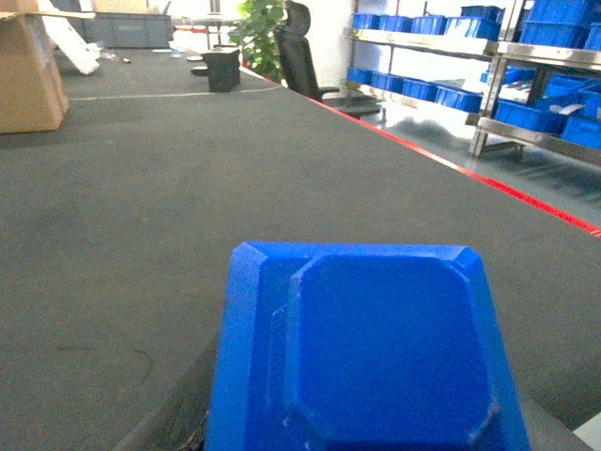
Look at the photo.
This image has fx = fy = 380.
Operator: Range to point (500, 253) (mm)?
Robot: Approximately 529 mm
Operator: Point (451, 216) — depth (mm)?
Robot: Approximately 620 mm
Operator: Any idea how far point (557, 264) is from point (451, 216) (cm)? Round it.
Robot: Approximately 17 cm
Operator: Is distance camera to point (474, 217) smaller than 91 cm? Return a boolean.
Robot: True
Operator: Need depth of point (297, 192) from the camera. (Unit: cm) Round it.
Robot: Approximately 68 cm
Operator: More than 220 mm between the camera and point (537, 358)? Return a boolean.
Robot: True
